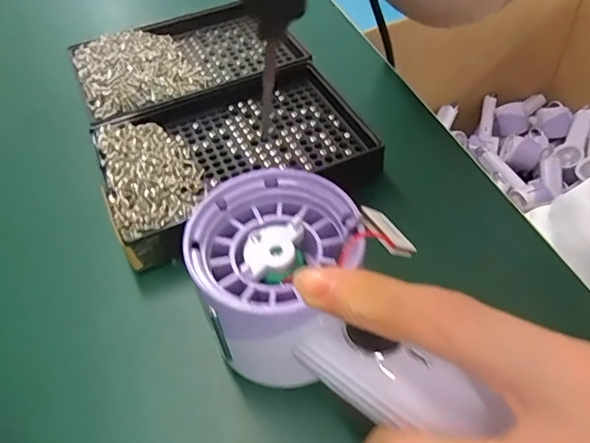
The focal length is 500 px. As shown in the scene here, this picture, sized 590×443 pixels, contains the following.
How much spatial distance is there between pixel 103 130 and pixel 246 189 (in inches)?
4.67

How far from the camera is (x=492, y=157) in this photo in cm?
104.8

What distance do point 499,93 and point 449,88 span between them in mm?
137

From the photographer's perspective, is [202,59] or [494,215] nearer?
[494,215]

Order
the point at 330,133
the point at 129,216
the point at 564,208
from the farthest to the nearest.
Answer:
the point at 564,208, the point at 330,133, the point at 129,216

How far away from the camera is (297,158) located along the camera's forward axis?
10.39 inches

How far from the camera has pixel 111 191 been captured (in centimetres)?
24.0

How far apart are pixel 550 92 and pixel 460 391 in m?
1.187

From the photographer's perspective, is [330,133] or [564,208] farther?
[564,208]

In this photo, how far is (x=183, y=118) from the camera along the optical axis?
11.33 inches

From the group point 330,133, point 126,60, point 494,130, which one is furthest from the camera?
point 494,130

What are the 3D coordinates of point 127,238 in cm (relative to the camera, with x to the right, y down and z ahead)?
(-7.4, 0.8, 22.4)

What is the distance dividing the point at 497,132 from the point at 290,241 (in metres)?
1.081

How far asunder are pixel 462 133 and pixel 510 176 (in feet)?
0.519

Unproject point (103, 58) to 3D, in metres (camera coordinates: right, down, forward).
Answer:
(-0.115, -0.097, 0.302)

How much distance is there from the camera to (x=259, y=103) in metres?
0.294

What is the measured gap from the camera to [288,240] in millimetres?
185

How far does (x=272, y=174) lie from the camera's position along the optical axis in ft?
0.636

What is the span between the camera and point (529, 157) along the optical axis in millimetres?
1062

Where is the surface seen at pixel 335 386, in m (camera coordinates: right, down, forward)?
(0.013, 0.054, 0.164)

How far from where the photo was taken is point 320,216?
0.633 ft

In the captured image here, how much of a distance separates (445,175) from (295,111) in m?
0.095
